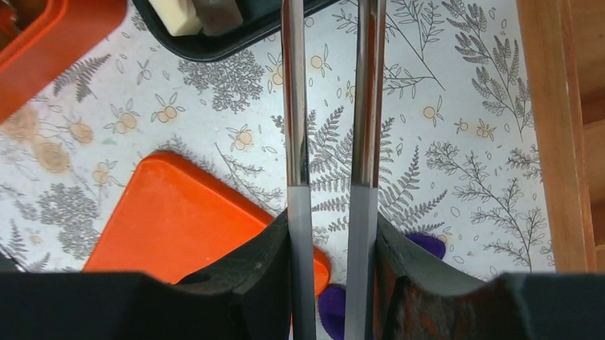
forward distance from fingertips along the gripper's axis to the black tray seen at 247,32 ... 0.128m
L/R offset from the fingertips to the wooden divided crate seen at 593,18 ... Right by 0.165m
the black tray seen at 247,32 lateral offset from the jaws ... Left by 0.055m
the orange box seen at 86,10 offset left or right of the fingertips ... Left by 0.149m
end effector approach distance the orange box seen at 86,10 ... 0.125m
